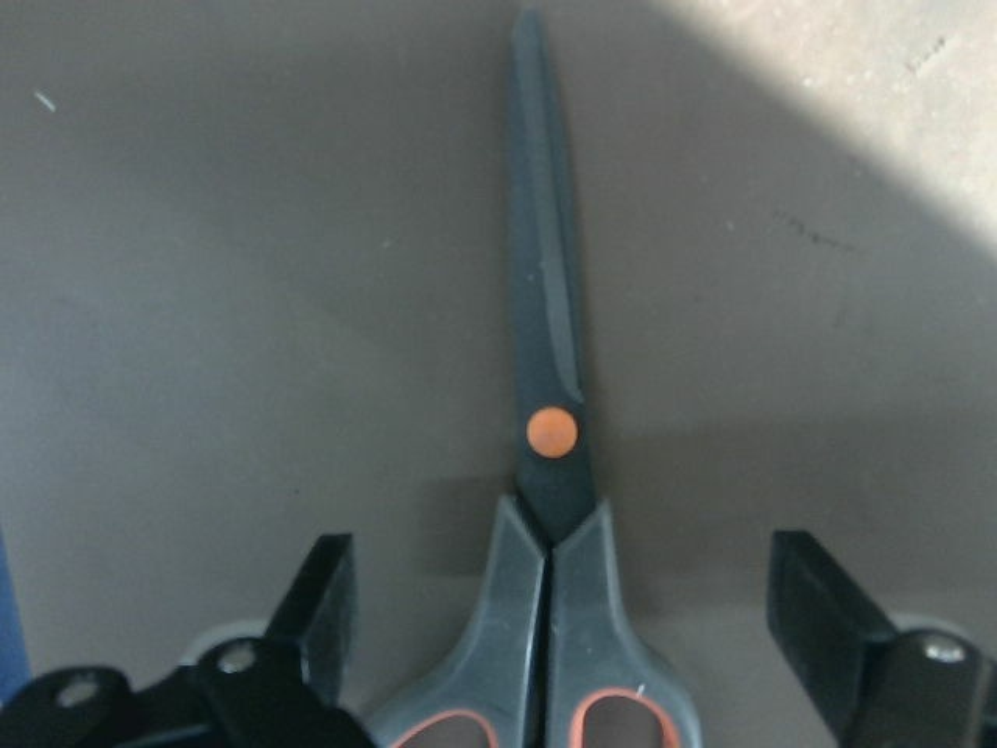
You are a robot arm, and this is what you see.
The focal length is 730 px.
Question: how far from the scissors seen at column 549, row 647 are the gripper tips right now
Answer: 2.1 centimeters

